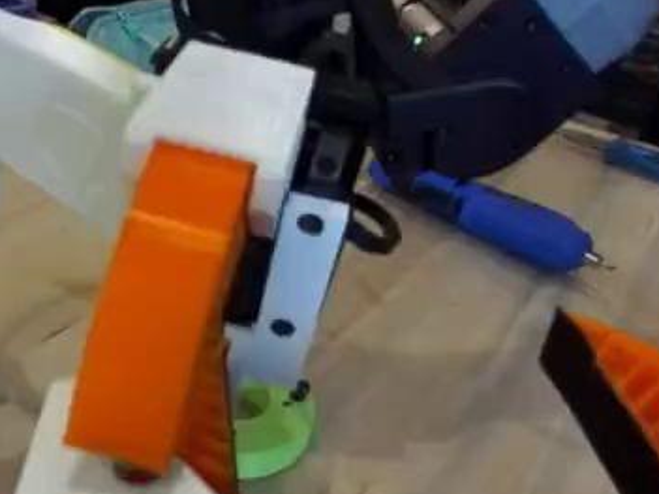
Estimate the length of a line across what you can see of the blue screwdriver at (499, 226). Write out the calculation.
True span ~ 4.0 cm
Edges: (491, 244), (513, 198)
Apparent span = sqrt((513 - 491)**2 + (244 - 198)**2) = 51 px
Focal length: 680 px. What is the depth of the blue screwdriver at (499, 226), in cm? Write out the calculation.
Distance = focal length * true span / apparent span = 680 * 4.0 / 51 = 53.3 cm
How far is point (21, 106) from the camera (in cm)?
20.8
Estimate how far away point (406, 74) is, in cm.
24.4
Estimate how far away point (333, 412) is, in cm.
39.5
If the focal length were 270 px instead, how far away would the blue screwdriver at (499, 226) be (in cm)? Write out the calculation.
Distance = focal length * true span / apparent span = 270 * 4.0 / 51 = 21.2 cm
